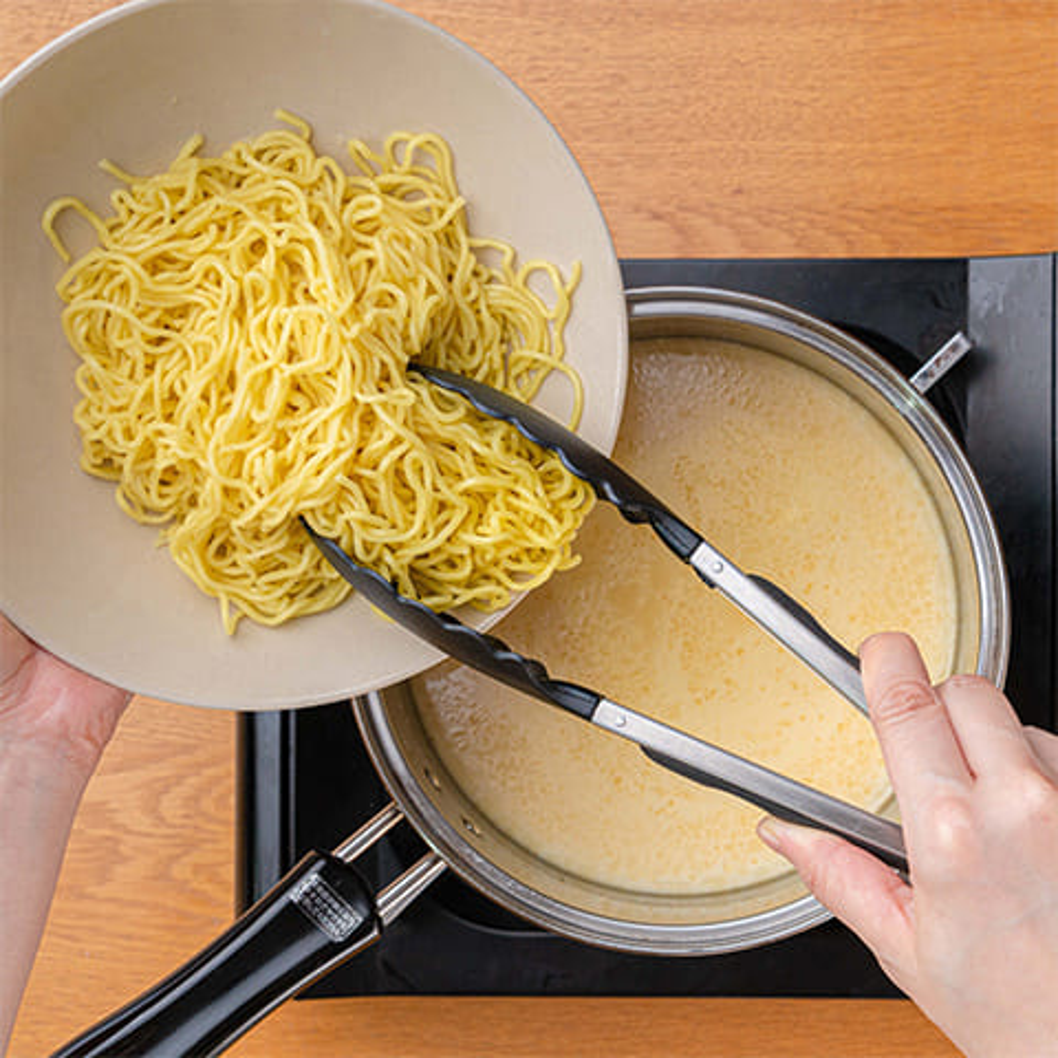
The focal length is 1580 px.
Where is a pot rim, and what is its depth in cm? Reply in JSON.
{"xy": [988, 651], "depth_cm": 50.1}
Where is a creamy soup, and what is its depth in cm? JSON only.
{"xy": [695, 640], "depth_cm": 53.4}
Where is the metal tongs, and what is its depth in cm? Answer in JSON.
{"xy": [624, 721], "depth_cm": 42.7}
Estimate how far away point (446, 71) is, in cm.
45.7
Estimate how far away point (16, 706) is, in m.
0.51
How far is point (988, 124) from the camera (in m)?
0.58
